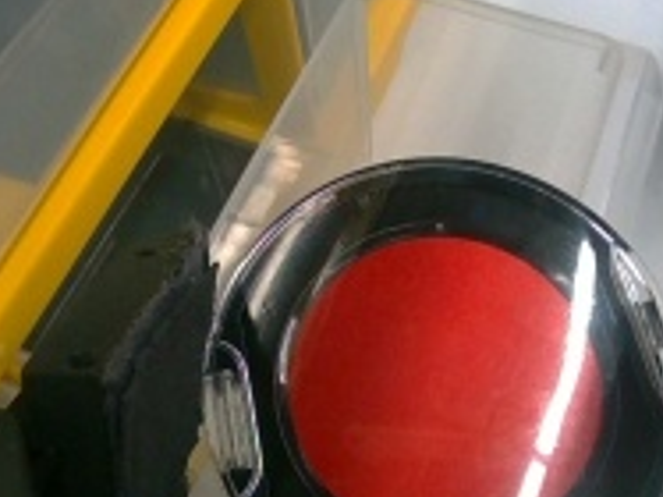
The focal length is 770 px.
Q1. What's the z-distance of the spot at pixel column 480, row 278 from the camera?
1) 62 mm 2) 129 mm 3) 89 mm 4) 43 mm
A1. 3) 89 mm

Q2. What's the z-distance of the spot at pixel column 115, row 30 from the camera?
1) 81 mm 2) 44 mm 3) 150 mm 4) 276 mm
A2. 3) 150 mm

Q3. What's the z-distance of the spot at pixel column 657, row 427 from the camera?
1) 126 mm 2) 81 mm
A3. 2) 81 mm

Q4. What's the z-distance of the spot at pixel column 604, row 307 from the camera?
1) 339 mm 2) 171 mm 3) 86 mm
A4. 3) 86 mm

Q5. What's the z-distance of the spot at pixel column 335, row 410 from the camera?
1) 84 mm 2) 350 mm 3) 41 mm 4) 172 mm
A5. 1) 84 mm

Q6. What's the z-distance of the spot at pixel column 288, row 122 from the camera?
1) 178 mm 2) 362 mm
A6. 1) 178 mm

